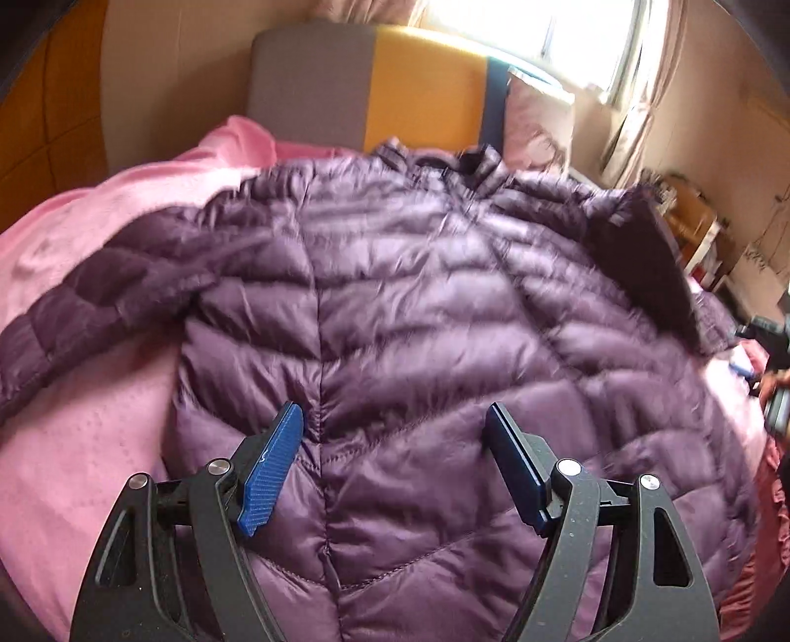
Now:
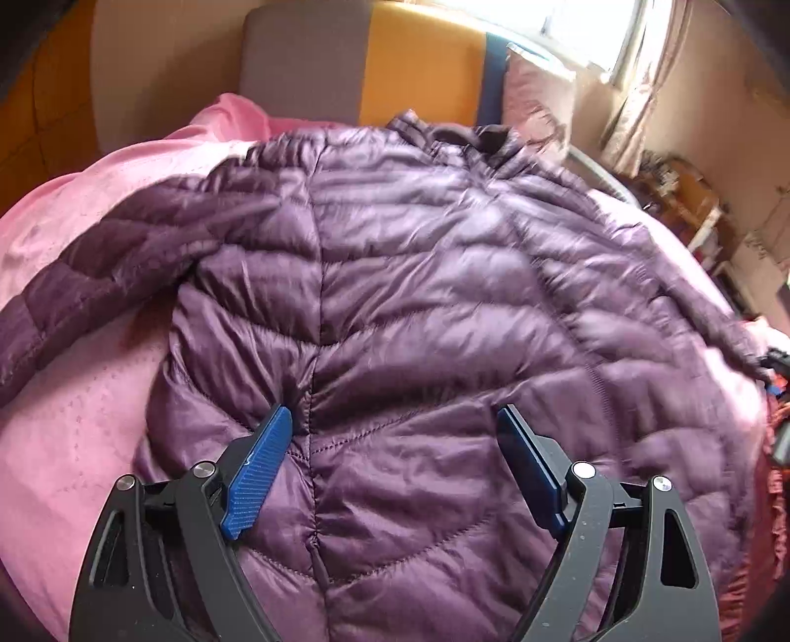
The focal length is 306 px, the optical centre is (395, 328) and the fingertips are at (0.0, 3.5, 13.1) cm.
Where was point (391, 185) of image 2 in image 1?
[376, 213]
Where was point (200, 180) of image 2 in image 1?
[196, 212]
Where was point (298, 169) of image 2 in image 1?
[288, 200]
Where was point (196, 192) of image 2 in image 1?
[193, 224]
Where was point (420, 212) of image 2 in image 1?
[405, 240]
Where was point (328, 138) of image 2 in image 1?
[315, 167]
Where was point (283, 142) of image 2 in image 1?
[273, 173]
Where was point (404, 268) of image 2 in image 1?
[394, 291]
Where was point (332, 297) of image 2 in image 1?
[329, 319]
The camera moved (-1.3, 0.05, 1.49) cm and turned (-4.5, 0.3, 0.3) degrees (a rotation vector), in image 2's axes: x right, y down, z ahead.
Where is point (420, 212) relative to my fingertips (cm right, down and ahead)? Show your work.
Match in image 1: (405, 240)
Lens distortion: too large to triangulate
Estimated depth ≈ 20.3 cm
Right of the camera ≈ 1.7 cm
Down from the camera ≈ -8.1 cm
Offset = (right, down, depth) - fingertips = (1.7, -8.1, 20.3) - (0.0, 3.5, 13.1) = (1.7, -11.6, 7.2) cm
Between the fingers? no
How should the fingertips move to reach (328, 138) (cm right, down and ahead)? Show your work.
Match in image 1: (315, 167)
Lens distortion: too large to triangulate
Estimated depth ≈ 25.4 cm
Right of the camera ≈ -6.7 cm
Down from the camera ≈ -18.8 cm
Offset = (right, down, depth) - fingertips = (-6.7, -18.8, 25.4) - (0.0, 3.5, 13.1) = (-6.7, -22.3, 12.3) cm
Between the fingers? no
